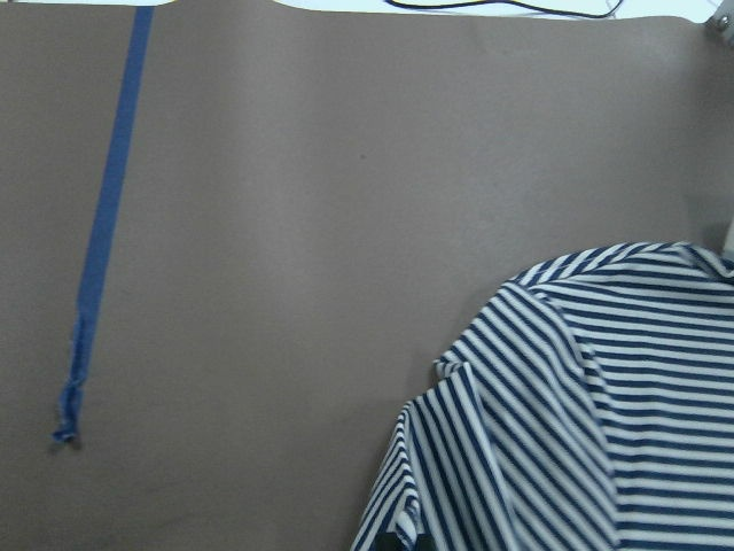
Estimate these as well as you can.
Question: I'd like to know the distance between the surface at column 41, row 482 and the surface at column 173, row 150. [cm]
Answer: 15.9 centimetres

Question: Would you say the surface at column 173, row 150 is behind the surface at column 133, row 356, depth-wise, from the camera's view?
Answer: Yes

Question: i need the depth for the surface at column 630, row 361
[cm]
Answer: 23.5 centimetres

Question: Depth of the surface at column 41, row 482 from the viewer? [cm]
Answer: 19.2 centimetres

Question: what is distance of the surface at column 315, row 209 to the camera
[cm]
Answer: 26.0 centimetres

